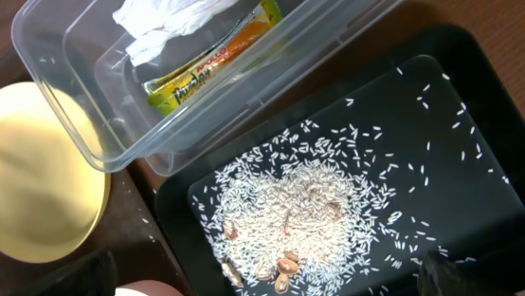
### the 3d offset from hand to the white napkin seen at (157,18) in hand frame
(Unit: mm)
Left by 91 millimetres; up by 76 millimetres; forward by 216 millimetres

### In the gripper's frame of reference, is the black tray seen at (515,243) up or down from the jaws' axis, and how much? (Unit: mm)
Down by 80 millimetres

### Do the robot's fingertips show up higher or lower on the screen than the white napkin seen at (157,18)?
Lower

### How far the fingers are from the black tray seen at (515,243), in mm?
~239 millimetres

